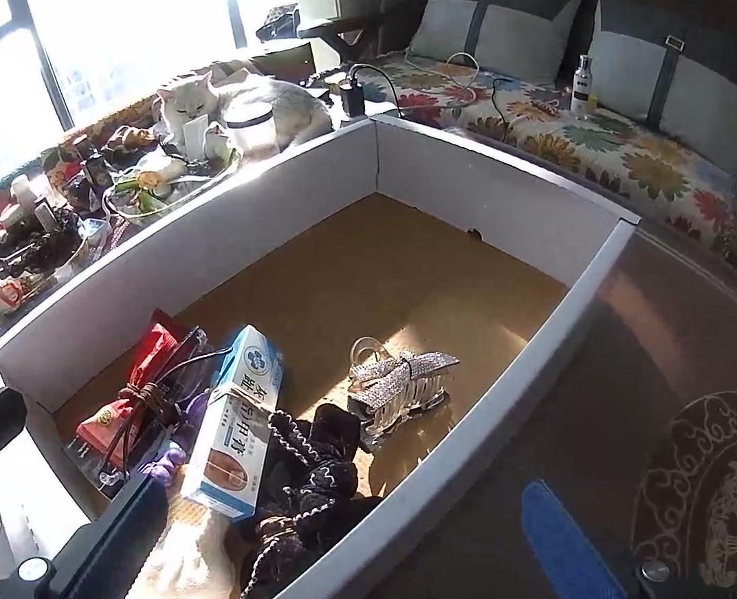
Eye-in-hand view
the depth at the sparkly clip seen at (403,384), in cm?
That's 26.1cm.

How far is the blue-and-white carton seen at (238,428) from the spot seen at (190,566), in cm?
Roughly 9.3cm in a straight line.

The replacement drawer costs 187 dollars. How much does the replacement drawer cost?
187 dollars

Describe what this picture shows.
A sunlit room with a white-walled box or drawer holding a few small items, a pale cat behind it and a floral-covered sofa in the background.

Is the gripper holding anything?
No, nothing is held between its jaws.

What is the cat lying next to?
The cat is lying next to a cluttered pile of items by the window.

